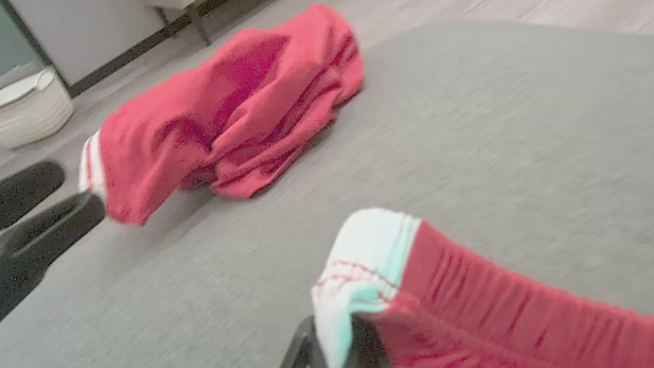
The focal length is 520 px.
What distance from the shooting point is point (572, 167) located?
0.836ft

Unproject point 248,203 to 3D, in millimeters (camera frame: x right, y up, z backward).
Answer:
(-51, -13, -343)

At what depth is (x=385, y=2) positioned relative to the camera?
5.508 feet

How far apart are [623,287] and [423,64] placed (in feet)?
0.889

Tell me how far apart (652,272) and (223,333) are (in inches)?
7.44

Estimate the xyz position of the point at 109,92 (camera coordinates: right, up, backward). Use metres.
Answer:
(-0.782, 0.320, -1.983)

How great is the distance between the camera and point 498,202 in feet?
0.828

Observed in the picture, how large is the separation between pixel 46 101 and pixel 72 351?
1.752 metres

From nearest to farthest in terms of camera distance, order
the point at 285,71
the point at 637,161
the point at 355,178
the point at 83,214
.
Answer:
the point at 83,214
the point at 637,161
the point at 355,178
the point at 285,71

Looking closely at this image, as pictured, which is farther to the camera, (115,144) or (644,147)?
(115,144)

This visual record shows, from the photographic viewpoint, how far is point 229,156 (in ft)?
1.152

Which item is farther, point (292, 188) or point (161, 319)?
point (292, 188)

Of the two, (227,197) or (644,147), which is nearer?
(644,147)

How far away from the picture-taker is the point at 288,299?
252mm

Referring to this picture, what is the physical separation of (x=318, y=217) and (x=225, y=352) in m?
0.093

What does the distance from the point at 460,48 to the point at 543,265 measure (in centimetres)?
25.6

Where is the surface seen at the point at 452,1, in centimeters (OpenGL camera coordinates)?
(33.4, 47.6, -151.0)

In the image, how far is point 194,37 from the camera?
83.48 inches

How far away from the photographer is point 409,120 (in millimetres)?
350

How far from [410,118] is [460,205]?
106mm

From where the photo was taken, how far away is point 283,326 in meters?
0.240

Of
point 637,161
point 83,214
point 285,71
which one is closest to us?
point 83,214

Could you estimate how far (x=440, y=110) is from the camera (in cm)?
34.8
